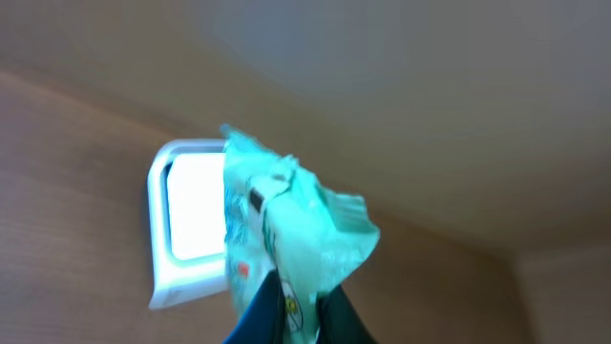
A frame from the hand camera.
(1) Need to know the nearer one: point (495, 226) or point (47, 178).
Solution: point (47, 178)
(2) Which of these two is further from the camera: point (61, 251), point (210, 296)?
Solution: point (210, 296)
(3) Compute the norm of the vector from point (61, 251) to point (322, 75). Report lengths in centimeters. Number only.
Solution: 27.0
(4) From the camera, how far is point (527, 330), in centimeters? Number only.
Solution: 60.0
